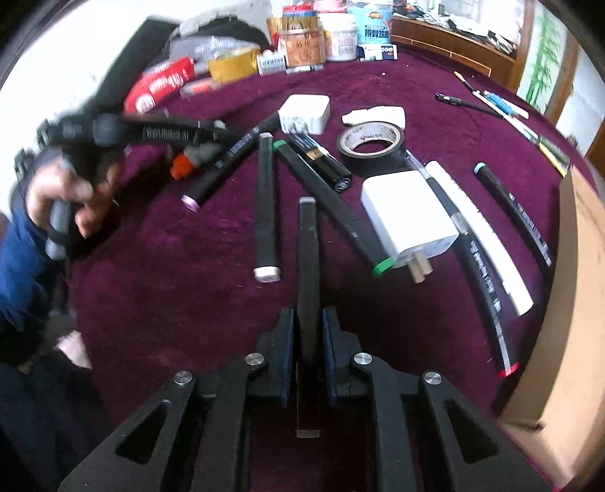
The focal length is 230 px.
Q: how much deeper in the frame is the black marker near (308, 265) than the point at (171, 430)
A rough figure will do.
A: 9 centimetres.
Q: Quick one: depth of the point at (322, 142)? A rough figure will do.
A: 20 centimetres.
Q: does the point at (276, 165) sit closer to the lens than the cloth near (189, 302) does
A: Nope.
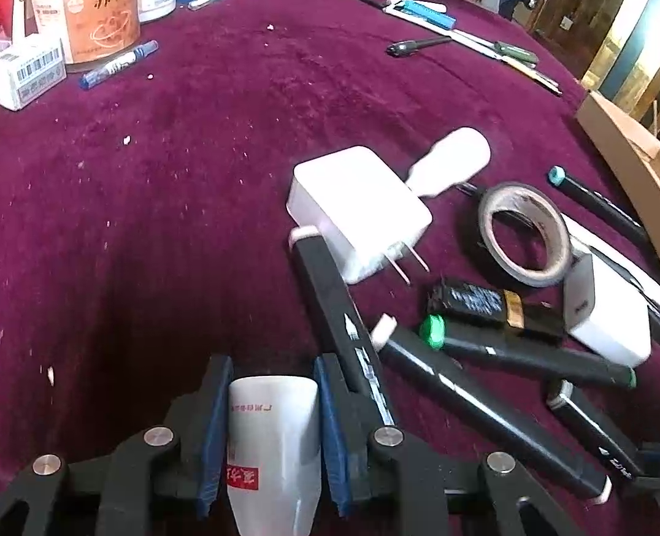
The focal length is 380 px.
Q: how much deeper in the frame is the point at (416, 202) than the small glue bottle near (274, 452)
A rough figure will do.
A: 7 centimetres.
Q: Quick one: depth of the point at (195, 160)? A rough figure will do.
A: 17 centimetres.
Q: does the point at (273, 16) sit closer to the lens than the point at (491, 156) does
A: Nope.
